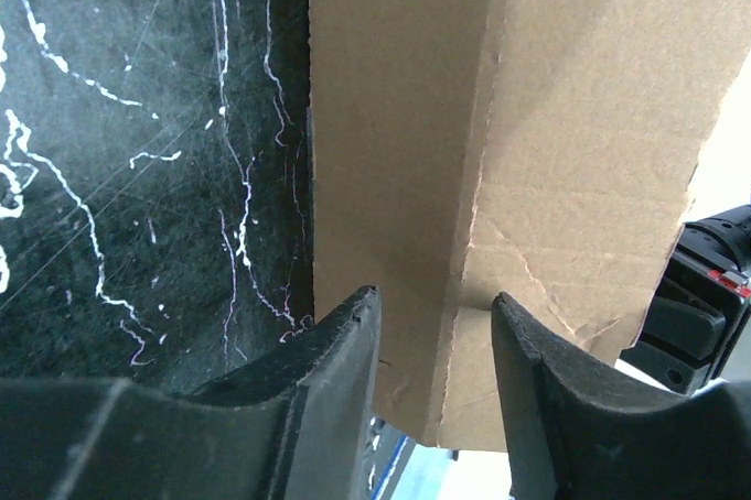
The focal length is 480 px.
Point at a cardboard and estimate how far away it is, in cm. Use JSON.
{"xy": [519, 89], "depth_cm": 11.1}
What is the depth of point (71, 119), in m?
0.084
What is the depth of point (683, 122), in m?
0.115
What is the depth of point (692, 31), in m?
0.104
